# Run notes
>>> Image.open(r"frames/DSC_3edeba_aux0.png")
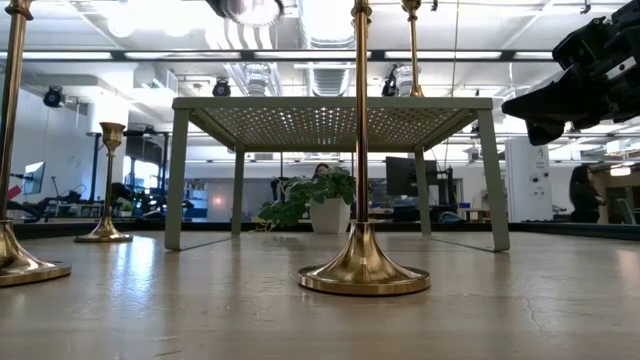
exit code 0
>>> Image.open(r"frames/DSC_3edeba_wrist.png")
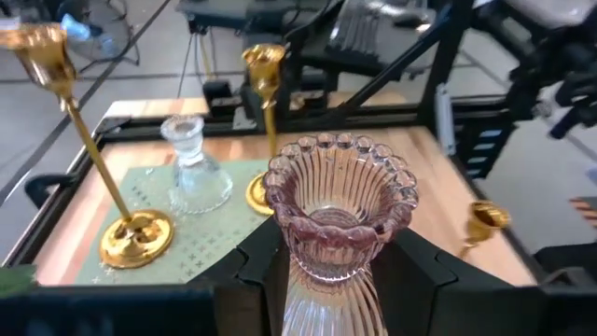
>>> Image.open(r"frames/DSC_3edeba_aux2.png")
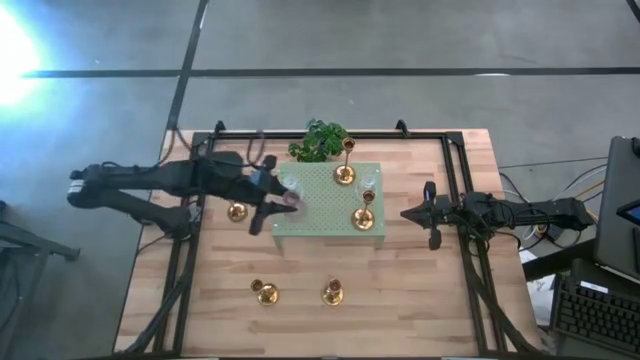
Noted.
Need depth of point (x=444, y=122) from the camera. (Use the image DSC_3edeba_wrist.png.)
Approximately 61.7 centimeters.

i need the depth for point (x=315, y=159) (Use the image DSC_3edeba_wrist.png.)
Estimated at 8.9 centimeters.

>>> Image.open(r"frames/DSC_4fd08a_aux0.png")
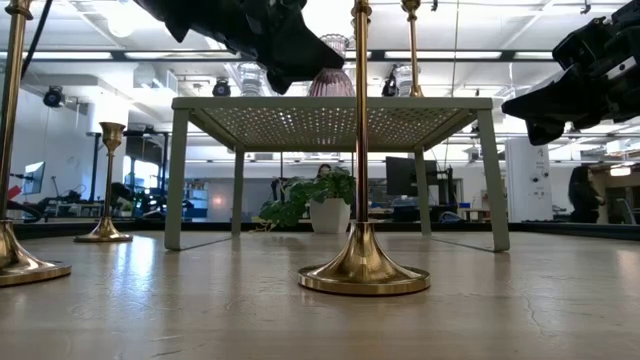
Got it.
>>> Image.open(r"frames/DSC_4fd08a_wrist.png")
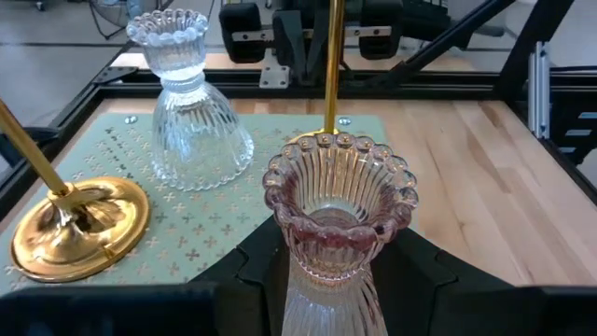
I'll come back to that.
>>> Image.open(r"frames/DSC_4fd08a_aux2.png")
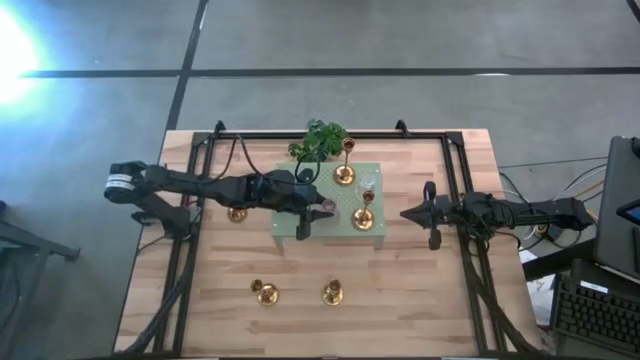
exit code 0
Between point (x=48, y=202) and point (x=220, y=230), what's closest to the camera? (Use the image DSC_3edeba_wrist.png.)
It looks like point (x=220, y=230) is nearer.

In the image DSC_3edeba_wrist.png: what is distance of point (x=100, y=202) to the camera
The camera is 51.6 centimeters from point (x=100, y=202).

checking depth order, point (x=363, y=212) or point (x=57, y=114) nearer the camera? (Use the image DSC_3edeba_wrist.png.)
point (x=363, y=212)

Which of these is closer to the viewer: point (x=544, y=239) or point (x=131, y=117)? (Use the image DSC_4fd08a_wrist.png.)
Point (x=131, y=117) is the nearer one.

